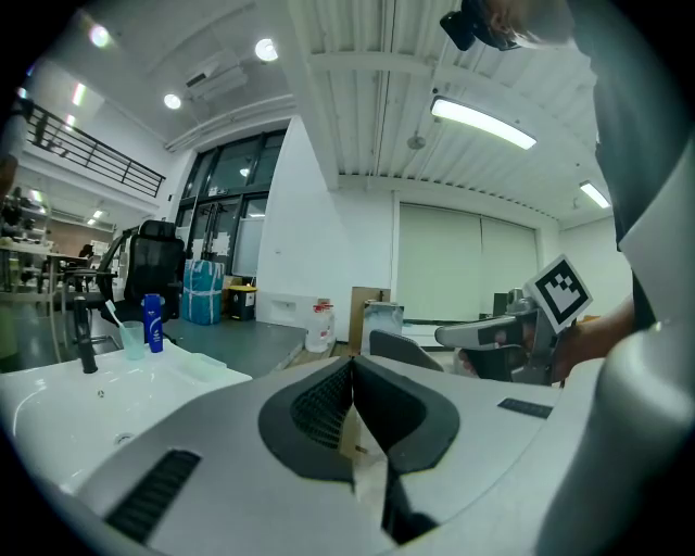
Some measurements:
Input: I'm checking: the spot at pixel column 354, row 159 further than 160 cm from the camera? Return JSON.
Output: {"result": true}
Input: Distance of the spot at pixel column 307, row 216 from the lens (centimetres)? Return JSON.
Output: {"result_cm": 265}
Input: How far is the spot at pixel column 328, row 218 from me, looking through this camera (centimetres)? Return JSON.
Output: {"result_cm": 263}
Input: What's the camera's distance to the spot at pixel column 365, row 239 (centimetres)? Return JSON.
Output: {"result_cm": 259}
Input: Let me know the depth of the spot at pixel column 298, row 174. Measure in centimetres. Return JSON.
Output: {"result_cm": 270}
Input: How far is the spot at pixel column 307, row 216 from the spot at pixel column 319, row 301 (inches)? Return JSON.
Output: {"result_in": 57}
